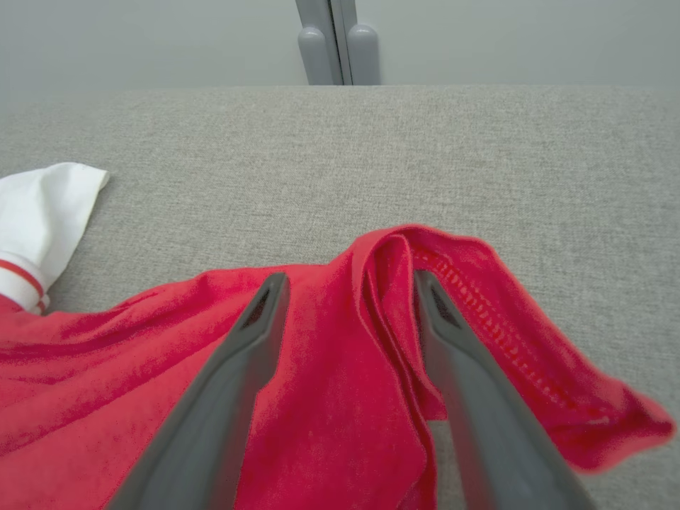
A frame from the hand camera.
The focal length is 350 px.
Comparing how far the surface at (504, 201) and the grey post at pixel (343, 39) are from the camera, the farther is the grey post at pixel (343, 39).
In the depth comparison of the surface at (361, 93) and the surface at (627, 290), the closer one is the surface at (627, 290).
The surface at (362, 76) sits 51.4cm from the camera.
In camera coordinates, the surface at (160, 183) has a depth of 20.7cm.
The distance from the camera to the surface at (626, 100) comes out to 19.9cm.
The surface at (22, 199) appears at a camera distance of 18.7cm.
